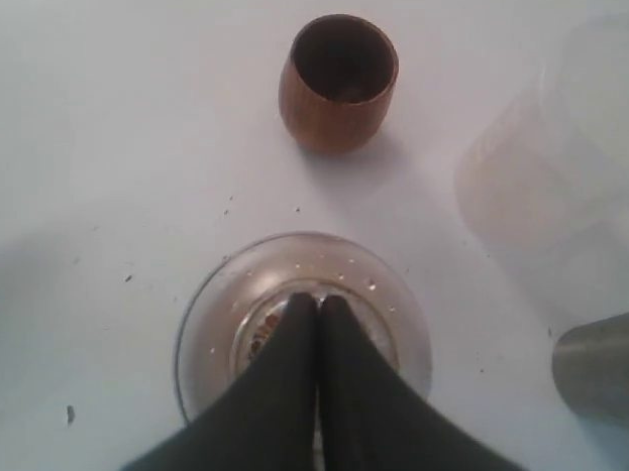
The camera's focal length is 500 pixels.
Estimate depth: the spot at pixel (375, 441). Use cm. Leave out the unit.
6.5

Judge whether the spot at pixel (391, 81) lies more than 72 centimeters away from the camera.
No.

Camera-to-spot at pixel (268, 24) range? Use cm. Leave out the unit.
38.4

